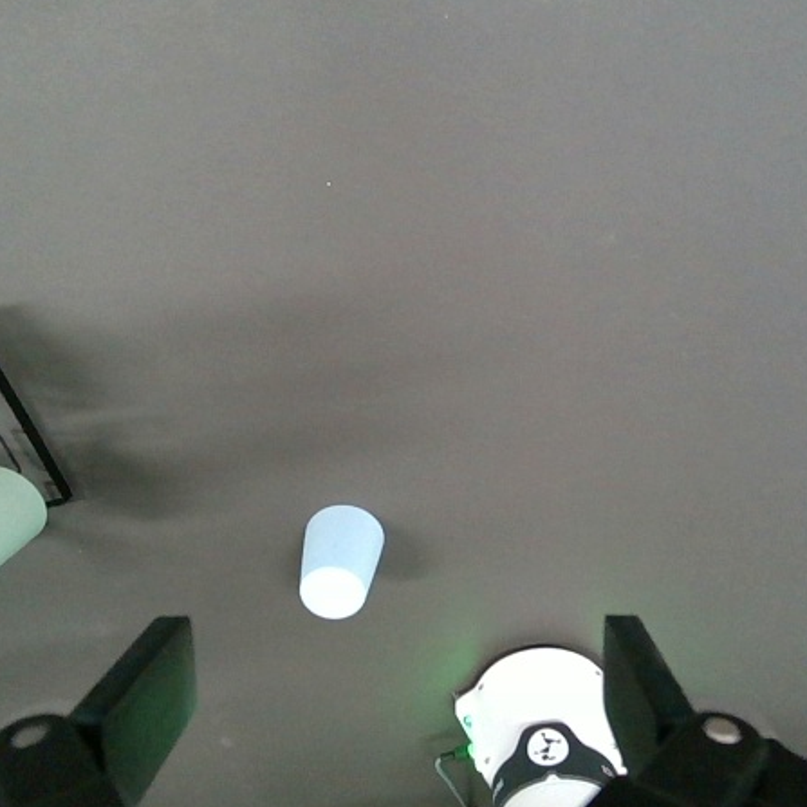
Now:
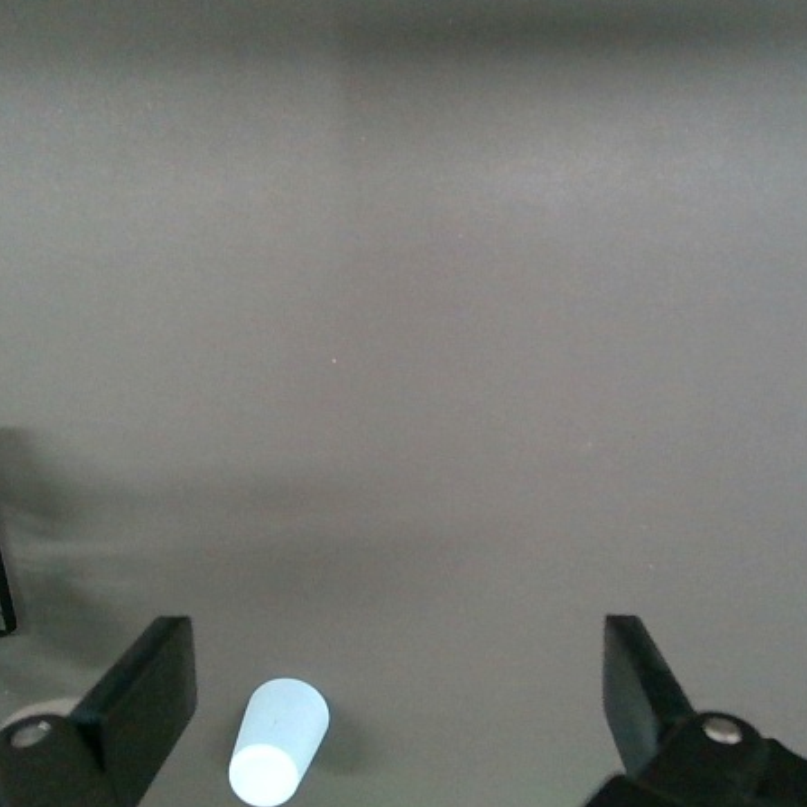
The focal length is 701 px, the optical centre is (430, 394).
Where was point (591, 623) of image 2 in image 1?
[627, 415]
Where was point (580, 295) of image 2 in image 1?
[590, 66]
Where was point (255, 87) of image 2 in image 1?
out of view
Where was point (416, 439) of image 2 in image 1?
[429, 255]
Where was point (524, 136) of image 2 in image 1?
out of view
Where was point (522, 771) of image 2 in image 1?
[571, 556]
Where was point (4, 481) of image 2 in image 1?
[18, 359]
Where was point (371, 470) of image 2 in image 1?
[387, 294]
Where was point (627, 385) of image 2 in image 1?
[649, 164]
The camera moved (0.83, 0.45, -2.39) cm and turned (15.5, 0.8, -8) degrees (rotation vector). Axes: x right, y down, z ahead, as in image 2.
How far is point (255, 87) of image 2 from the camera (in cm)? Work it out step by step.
Match in image 1: out of view, so can't triangulate
Depth by eye: about 54.5 cm
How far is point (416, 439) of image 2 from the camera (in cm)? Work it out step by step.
Match in image 1: (429, 255)
Lens distortion: small
Without the rotation = (429, 255) rotated by (-15.5, -0.8, 8) degrees = (425, 446)
Disparity in x = 425 - 416 = 9 px, too small to triangulate
Depth by eye: about 59.1 cm
